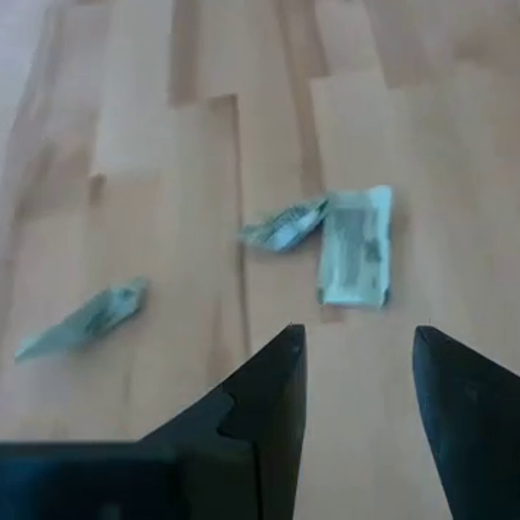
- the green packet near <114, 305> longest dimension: 0.058 metres
